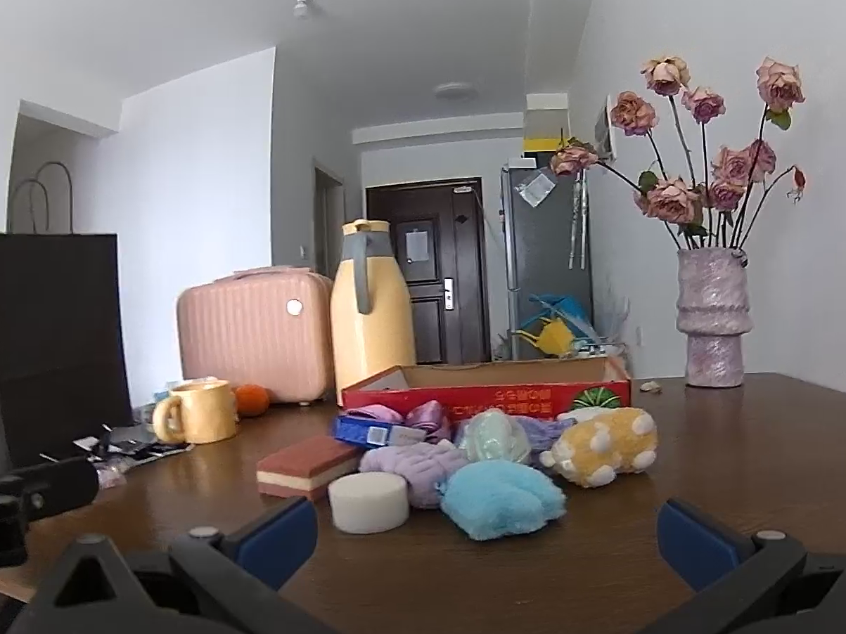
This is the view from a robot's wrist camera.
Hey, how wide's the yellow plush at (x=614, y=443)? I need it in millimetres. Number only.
55

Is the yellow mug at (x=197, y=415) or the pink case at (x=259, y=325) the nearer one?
yellow mug

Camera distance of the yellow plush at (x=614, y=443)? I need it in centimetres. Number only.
42.8

